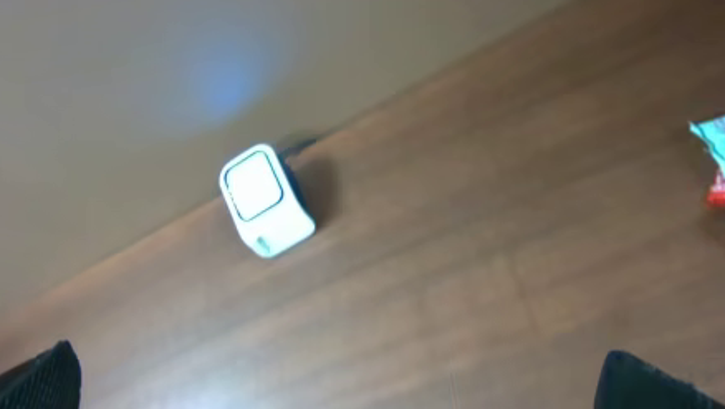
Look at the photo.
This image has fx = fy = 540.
The spot at pixel column 217, row 408 is further than the spot at pixel column 520, row 303 by how much, in inches? Just the number.
=> 3.8
Which one is closer to the lens, the spot at pixel column 616, row 340 or the spot at pixel column 146, row 229, in this image?
=> spot at pixel column 616, row 340
For this image, determine the depth of the spot at pixel column 391, row 65. In inches, please. Just the number.
=> 28.8
I'd like the distance from the camera to the spot at pixel column 350, row 212. In inches, please. Just the number.
=> 28.2
What's the distance from my viewpoint to the spot at pixel column 313, row 308, in inches? Just the number.
=> 26.3
